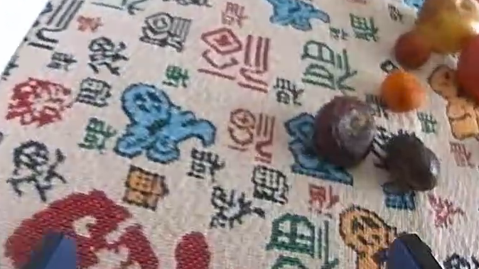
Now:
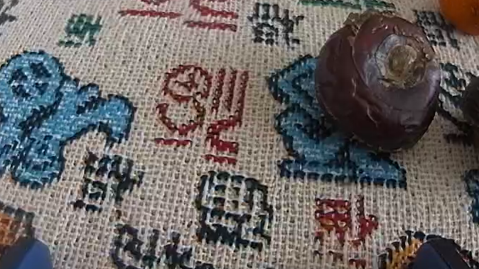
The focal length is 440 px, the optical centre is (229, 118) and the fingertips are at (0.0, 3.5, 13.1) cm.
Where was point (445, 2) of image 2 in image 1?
[384, 92]
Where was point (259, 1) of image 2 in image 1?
[278, 77]
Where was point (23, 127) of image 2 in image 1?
[150, 129]
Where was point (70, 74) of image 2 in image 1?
[174, 103]
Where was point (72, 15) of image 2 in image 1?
[167, 65]
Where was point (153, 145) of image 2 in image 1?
[228, 149]
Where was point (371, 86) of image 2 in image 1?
[341, 133]
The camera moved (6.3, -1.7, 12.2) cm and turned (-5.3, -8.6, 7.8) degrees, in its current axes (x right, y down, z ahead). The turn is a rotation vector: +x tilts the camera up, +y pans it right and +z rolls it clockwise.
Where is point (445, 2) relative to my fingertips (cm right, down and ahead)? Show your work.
Same point in image 1: (384, 92)
Lens distortion: too large to triangulate
Depth by eye ~ 16.3 cm
Right of the camera ~ 9.0 cm
Down from the camera ~ -4.8 cm
Offset = (right, down, depth) - fingertips = (9.0, -4.8, 16.3) - (0.0, 3.5, 13.1) = (9.0, -8.3, 3.2) cm
Is that point where the fingertips would close? no
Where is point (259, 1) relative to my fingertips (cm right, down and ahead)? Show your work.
Same point in image 1: (278, 77)
Lens distortion: small
With the camera's turn undone = (278, 77) rotated by (5.3, 8.6, -7.8) degrees = (338, 23)
Disparity in x = 338 - 259 = 79 px
Pixels from centre = 338 - 229 = 109 px
Depth = (focal length * move right - pixels from centre * move ahead) / disparity = (440 * 6.3 - 109 * 12.2) / 79 = (2772 - 1329.8) / 79 = 1442.2 / 79 = 18.3 cm
Right of the camera ~ 1.3 cm
Down from the camera ~ -5.0 cm
Offset = (right, down, depth) - fingertips = (1.3, -5.0, 18.3) - (0.0, 3.5, 13.1) = (1.3, -8.5, 5.2) cm
Is that point where the fingertips would close? no
